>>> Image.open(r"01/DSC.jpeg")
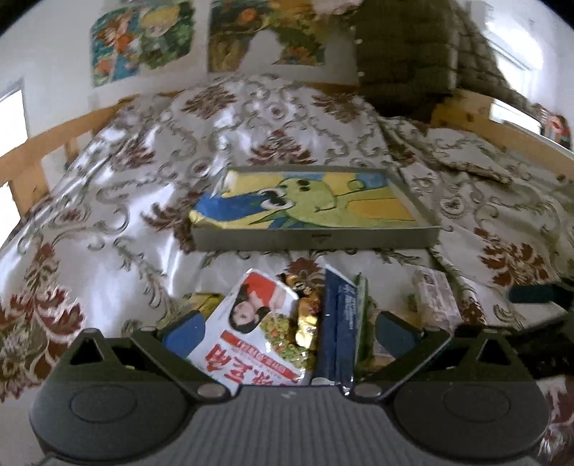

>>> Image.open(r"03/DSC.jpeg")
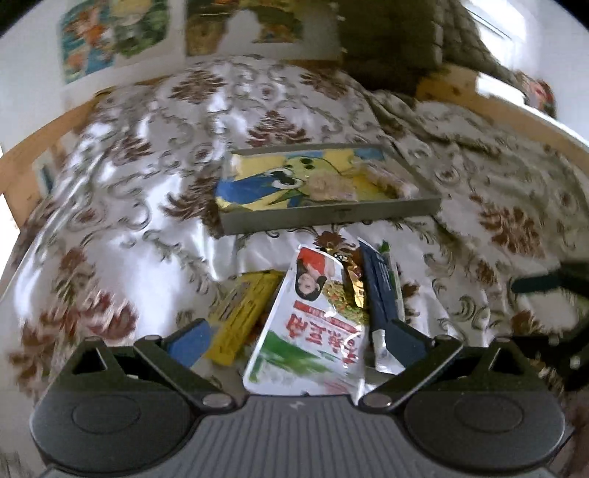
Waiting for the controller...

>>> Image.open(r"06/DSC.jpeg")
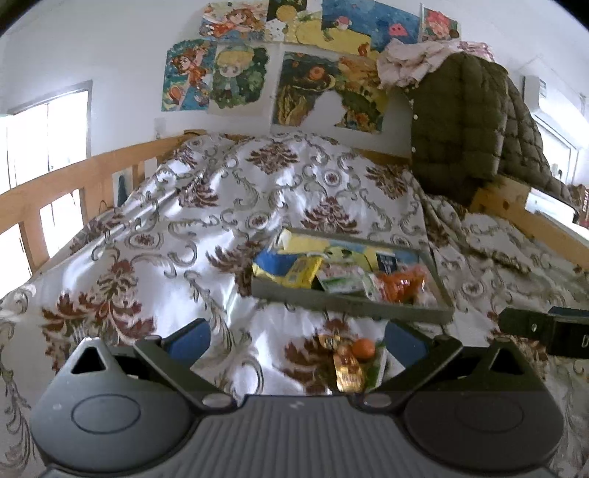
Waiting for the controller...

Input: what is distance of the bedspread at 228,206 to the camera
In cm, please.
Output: 68.2 cm
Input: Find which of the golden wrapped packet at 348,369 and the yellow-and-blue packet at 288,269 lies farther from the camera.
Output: The yellow-and-blue packet
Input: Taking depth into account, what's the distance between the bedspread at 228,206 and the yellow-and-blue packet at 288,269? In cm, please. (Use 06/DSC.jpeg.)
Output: 27.4 cm
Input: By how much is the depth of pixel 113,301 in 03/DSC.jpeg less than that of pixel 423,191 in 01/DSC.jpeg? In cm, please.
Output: 25.3 cm
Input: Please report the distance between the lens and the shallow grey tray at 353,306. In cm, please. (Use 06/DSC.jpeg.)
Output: 42.5 cm
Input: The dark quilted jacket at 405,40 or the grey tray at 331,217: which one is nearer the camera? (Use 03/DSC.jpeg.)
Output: The grey tray
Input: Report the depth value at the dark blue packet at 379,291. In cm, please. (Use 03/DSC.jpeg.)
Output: 28.3 cm
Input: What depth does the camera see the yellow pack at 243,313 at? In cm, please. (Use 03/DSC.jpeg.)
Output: 24.0 cm
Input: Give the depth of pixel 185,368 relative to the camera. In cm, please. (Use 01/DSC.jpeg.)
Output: 6.7 cm
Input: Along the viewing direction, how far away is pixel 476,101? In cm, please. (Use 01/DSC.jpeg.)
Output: 55.9 cm
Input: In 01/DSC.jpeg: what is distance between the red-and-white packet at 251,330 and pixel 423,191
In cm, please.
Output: 43.7 cm
